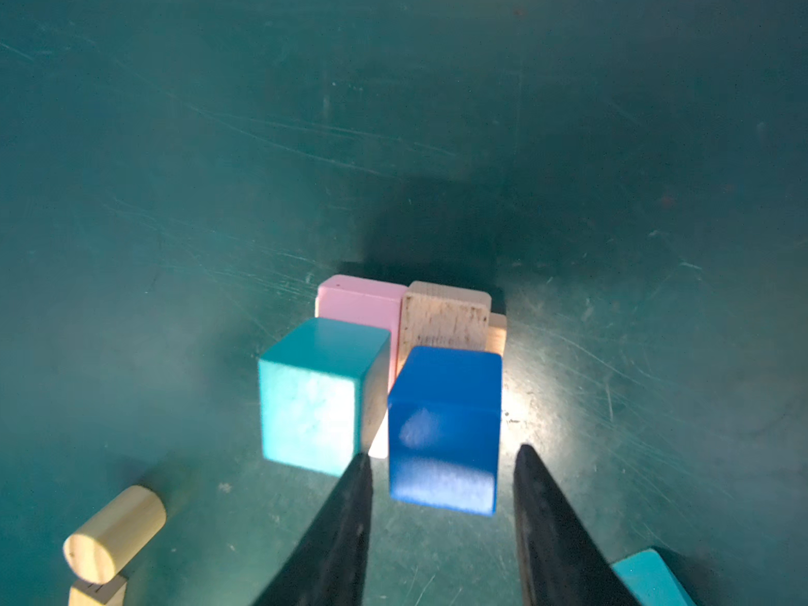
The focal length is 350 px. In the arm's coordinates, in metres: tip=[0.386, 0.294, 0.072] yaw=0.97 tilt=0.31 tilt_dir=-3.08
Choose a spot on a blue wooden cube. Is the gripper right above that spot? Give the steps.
Blue wooden cube: pixel (445, 398)
Going straight down, the gripper lands at: (429, 470)
Offset right in the image ≈ 0.004 m
Offset up in the image ≈ 0.022 m
Image right, in the arm's axes = (cos(yaw), sin(yaw)) = (cos(0.97), sin(0.97)) = (0.565, 0.825)
Image up, in the arm's axes = (-sin(yaw), cos(yaw)) = (-0.825, 0.565)
Move = offset right × image right + offset up × image up = 0.004 × (0.565, 0.825) + 0.022 × (-0.825, 0.565) = (-0.016, 0.016) m
Target = tip + move = (0.386, 0.294) + (-0.016, 0.016) = (0.370, 0.310) m
Length of the move = √((-0.016)² + 0.016²) = 0.023 m
Lined up (within 0.02 m)? 0.023 ≥ 0.02, so no
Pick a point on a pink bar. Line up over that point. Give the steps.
Pink bar: pixel (359, 301)
Going straight down, the gripper lands at: (429, 470)
Offset right in the image ≈ -0.029 m
Offset up in the image ≈ 0.036 m
Image right, in the arm's axes = (cos(yaw), sin(yaw)) = (cos(0.97), sin(0.97)) = (0.565, 0.825)
Image up, in the arm's axes = (-sin(yaw), cos(yaw)) = (-0.825, 0.565)
Move = offset right × image right + offset up × image up = -0.029 × (0.565, 0.825) + 0.036 × (-0.825, 0.565) = (-0.046, -0.004) m
Target = tip + move = (0.386, 0.294) + (-0.046, -0.004) = (0.340, 0.290) m
Length of the move = √((-0.046)² + (-0.004)²) = 0.046 m
Lined up before moving (within 0.02 m)? 0.046 ≥ 0.02, so no
